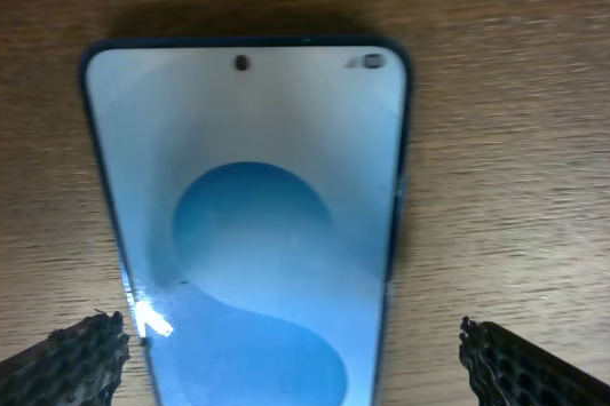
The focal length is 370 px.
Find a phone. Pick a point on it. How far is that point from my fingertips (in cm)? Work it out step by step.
Where the fingertips would meet: pixel (298, 338), depth: about 9.5 cm
Phone: pixel (248, 126), depth: about 8.9 cm
Forward = object depth - fingertip depth = 8.9 - 9.5 = -0.6 cm
Right of the fingertips: about -1.2 cm
Down from the fingertips: about -5.3 cm
Straight-line distance = sqrt(forward^2 + right^2 + down^2) = sqrt((-0.6)^2 + (-1.2)^2 + (-5.3)^2) = 5.5 cm
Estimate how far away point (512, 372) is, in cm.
8.1
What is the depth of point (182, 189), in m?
0.095
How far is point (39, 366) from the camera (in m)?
0.070
